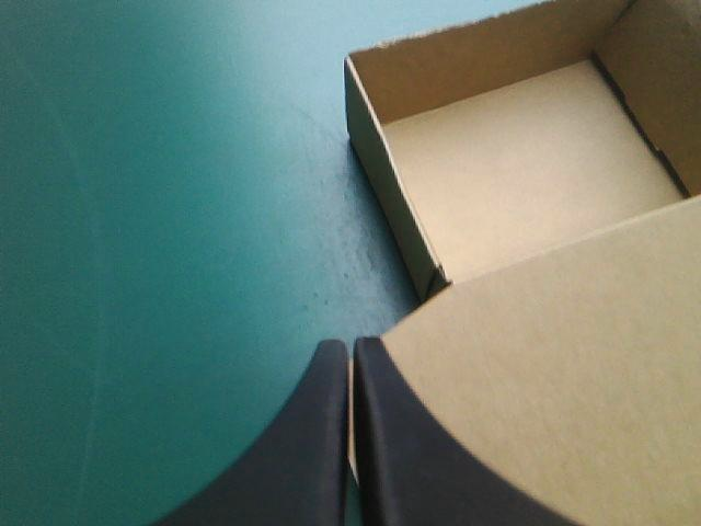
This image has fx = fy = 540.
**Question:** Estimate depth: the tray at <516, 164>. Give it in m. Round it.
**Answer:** 0.48

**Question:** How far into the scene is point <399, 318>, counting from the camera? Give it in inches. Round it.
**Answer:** 17

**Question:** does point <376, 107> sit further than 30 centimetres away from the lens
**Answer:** yes

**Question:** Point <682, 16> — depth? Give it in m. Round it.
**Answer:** 0.42

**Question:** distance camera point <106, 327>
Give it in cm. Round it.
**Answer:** 43

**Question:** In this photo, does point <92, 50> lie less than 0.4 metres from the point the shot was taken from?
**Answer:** no

